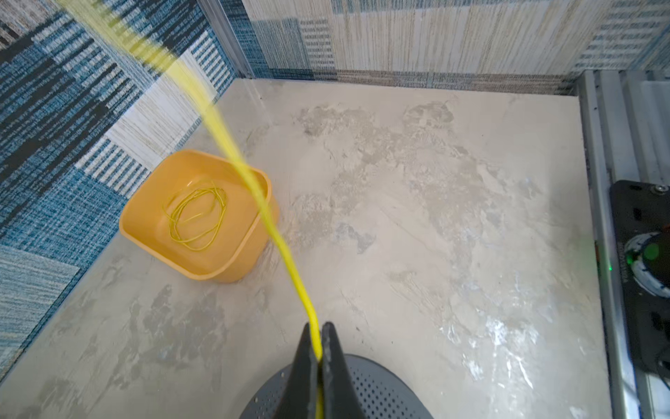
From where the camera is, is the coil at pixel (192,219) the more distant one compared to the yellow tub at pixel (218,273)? yes
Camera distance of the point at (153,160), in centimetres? 52.3 centimetres, roughly.
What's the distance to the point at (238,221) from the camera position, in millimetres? About 395 millimetres.
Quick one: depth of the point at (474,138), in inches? It's about 14.7 inches away.
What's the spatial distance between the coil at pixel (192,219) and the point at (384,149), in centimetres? Around 35.9 centimetres.
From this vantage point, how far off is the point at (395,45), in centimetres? The camera is 46.9 centimetres from the point at (395,45).
